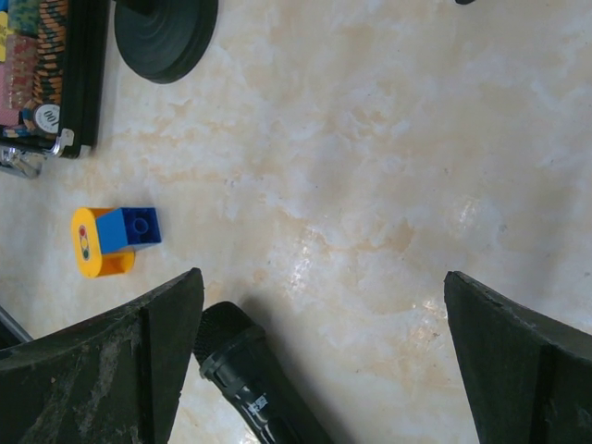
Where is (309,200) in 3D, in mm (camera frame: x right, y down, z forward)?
(10, -15, 273)

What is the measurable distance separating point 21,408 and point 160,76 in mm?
318

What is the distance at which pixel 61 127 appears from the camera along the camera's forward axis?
0.38m

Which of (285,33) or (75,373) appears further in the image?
(285,33)

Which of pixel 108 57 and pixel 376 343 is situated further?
pixel 108 57

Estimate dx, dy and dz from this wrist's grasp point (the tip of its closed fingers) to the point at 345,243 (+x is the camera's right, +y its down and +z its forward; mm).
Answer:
(22, -7, 110)

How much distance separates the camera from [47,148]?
0.39m

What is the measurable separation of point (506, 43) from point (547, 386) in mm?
191

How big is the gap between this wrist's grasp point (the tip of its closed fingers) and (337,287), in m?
0.12

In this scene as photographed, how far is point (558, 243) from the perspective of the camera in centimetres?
19.0

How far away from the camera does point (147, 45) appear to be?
335 millimetres

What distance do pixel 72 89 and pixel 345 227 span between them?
0.29 meters

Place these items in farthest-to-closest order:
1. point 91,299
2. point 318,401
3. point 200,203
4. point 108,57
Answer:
point 91,299 > point 108,57 > point 200,203 > point 318,401

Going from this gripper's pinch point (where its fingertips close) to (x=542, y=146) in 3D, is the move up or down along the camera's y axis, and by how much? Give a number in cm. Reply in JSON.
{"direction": "up", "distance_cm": 6.0}

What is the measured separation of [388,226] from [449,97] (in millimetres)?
82

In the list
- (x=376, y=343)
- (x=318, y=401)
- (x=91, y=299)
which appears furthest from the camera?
(x=91, y=299)

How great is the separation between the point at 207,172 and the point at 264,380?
6.45 inches

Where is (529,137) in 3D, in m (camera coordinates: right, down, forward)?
(0.122, -0.044, 0.197)

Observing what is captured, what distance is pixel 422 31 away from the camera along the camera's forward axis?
22.7 cm

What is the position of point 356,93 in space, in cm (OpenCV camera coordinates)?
(3.9, -8.1, 25.2)

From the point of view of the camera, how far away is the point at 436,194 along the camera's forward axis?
0.738 ft

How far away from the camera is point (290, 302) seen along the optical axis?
28.3 centimetres

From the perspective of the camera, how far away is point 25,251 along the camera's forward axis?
49.1 centimetres

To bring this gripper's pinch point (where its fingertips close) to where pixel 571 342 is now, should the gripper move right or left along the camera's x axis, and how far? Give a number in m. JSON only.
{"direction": "right", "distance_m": 0.047}

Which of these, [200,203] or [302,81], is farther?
[200,203]

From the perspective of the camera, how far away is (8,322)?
0.51 meters

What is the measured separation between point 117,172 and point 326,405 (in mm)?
281
